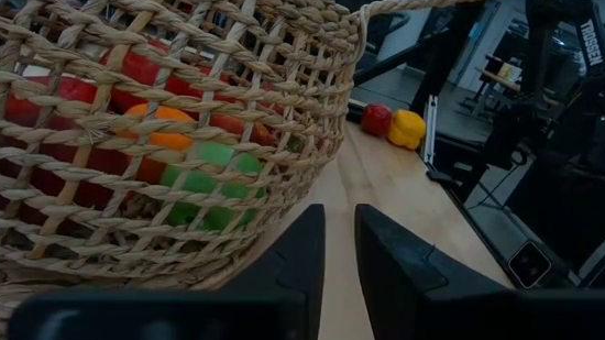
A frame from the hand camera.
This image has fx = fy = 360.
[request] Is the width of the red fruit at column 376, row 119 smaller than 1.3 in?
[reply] No
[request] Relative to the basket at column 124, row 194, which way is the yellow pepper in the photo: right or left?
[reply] Right
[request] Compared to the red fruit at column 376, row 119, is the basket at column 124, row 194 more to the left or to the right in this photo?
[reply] Left
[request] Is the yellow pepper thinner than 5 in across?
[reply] Yes
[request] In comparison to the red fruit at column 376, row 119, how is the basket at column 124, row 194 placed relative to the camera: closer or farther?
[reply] Closer
